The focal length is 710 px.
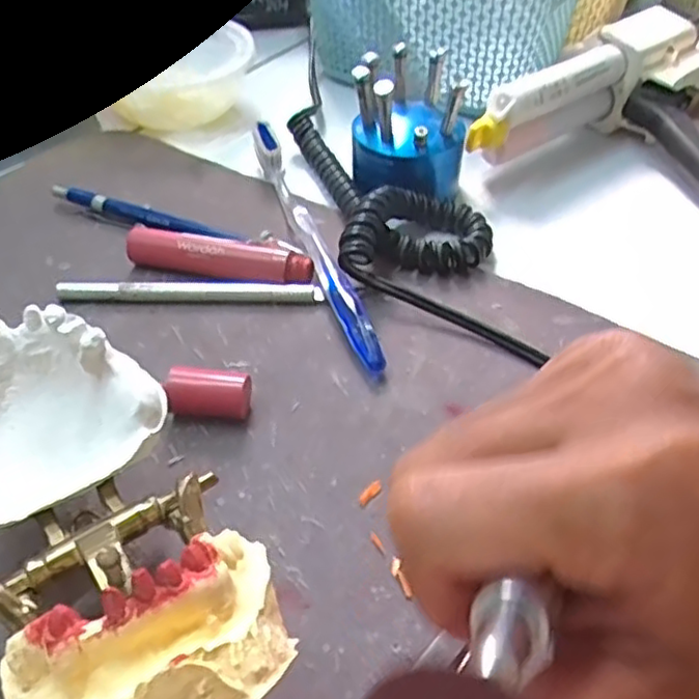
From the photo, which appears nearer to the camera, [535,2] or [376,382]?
[376,382]

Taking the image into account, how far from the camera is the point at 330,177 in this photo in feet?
1.250

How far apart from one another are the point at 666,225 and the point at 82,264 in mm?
319

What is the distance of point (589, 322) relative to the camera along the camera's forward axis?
31.1 centimetres

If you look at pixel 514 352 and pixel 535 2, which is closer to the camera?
pixel 514 352

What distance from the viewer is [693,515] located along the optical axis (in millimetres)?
114

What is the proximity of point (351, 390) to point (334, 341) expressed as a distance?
0.095 ft

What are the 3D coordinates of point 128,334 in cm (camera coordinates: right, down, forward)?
(-9.6, -0.6, 30.5)

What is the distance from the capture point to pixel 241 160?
1.332 ft

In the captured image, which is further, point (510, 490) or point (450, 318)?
point (450, 318)

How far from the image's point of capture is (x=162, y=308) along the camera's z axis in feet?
1.044

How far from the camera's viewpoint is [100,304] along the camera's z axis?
1.046 ft

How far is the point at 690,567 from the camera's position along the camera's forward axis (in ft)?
0.377

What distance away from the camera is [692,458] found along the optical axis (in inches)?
4.57

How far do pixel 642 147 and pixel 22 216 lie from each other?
0.345 m

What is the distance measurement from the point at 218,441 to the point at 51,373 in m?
0.065

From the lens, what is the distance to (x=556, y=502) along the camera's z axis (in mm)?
119

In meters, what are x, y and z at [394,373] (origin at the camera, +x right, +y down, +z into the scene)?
(0.018, 0.010, 0.289)

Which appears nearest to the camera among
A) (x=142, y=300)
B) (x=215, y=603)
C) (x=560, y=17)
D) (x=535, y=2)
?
(x=215, y=603)

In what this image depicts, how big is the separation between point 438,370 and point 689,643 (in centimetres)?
17.4

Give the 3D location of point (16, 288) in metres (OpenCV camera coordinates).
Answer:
(-0.154, -0.028, 0.325)

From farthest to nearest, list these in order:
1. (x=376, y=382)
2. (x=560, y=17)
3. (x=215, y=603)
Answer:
(x=560, y=17) → (x=376, y=382) → (x=215, y=603)

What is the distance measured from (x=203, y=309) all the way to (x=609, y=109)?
27.6cm
